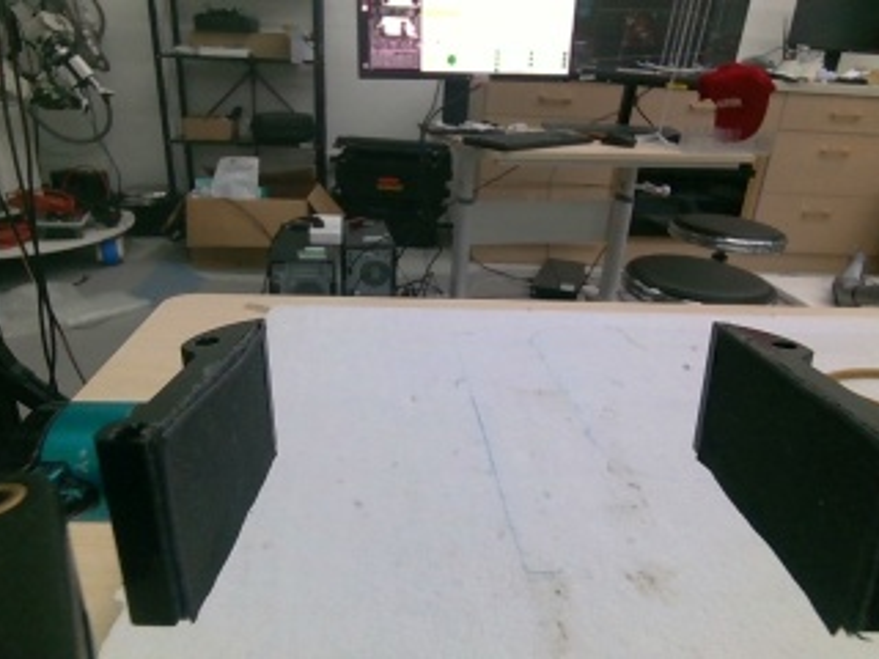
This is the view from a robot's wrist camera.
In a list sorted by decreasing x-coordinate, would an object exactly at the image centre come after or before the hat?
after
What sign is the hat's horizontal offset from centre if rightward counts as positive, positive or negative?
positive
